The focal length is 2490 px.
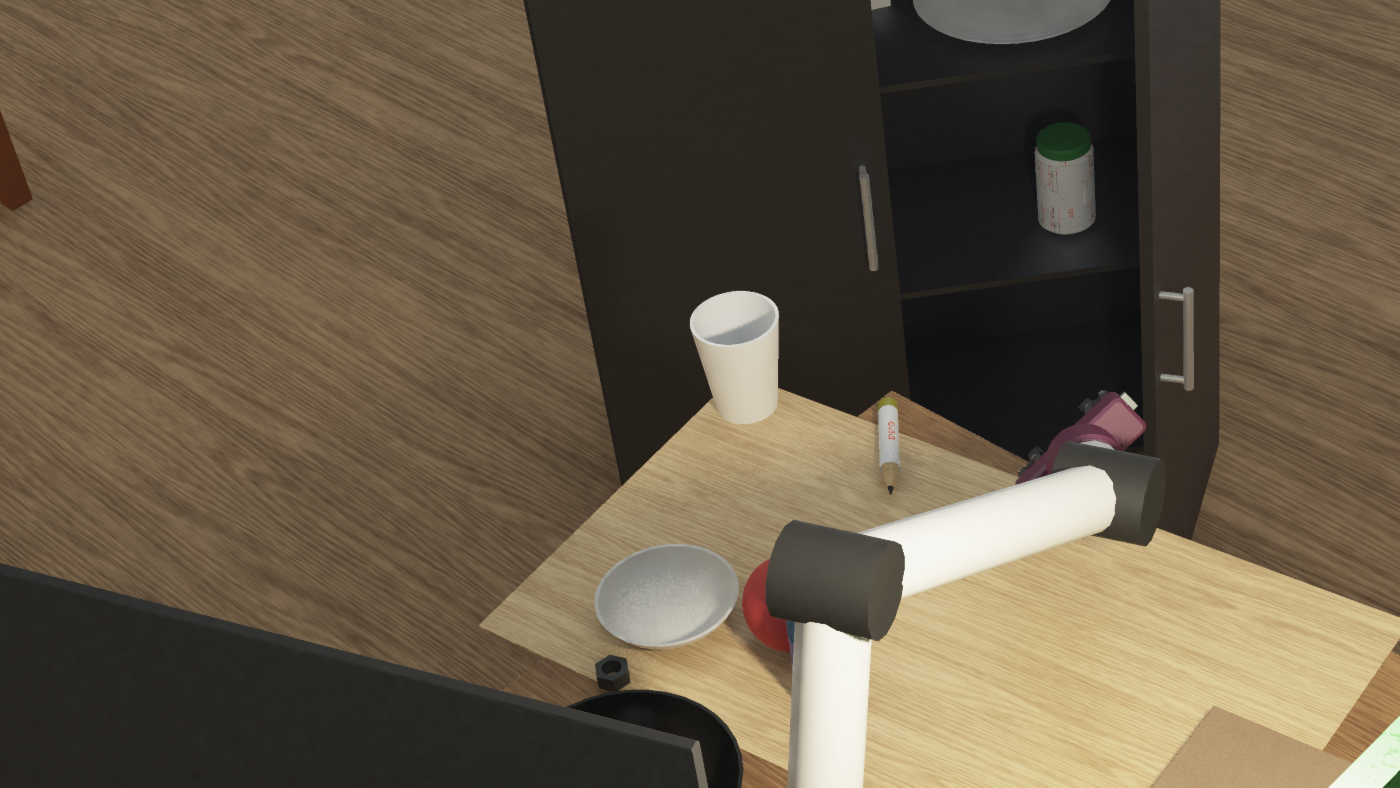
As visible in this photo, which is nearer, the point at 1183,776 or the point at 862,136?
the point at 1183,776

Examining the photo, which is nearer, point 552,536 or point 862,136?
point 862,136

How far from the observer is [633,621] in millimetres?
2039

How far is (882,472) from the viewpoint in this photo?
2131 millimetres

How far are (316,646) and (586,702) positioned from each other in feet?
2.02

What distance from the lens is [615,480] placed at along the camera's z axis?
328.2cm

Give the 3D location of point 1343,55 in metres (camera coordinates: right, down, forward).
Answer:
(0.988, -0.520, 3.821)

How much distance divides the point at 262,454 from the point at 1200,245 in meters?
1.33

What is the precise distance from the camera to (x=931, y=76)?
2.82m

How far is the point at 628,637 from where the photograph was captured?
2.02 meters

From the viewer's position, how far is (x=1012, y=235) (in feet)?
10.07

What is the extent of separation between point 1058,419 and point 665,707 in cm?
144.4

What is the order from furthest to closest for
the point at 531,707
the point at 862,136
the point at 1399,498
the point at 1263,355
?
the point at 1263,355 → the point at 1399,498 → the point at 862,136 → the point at 531,707

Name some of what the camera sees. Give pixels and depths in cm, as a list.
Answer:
- nut (611,667): 200.0 cm
- cup (739,353): 215.3 cm

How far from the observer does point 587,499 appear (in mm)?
3260

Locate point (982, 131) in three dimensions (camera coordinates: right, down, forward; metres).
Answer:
(0.361, -0.336, 3.181)

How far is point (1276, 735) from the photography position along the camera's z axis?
181.4 centimetres

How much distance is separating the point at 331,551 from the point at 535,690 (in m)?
1.29
